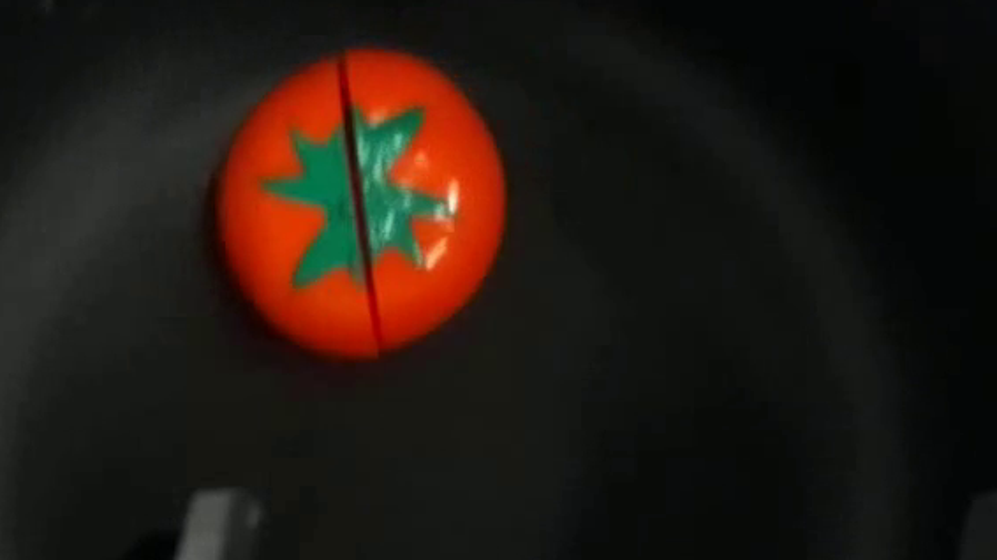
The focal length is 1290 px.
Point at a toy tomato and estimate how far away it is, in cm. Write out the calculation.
Pixel: (360, 196)
Opposite edges: (246, 296), (476, 113)
Apparent size = sqrt((476 - 246)^2 + (296 - 113)^2) = 294 px
Real size ≈ 5.8 cm
Distance = focal length * real size / apparent size = 1290 * 5.8 / 294 = 25.4 cm
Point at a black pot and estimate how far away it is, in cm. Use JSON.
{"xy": [844, 310], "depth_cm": 27.3}
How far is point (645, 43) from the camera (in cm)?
27.0
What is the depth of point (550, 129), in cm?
28.8
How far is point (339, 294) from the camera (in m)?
0.252
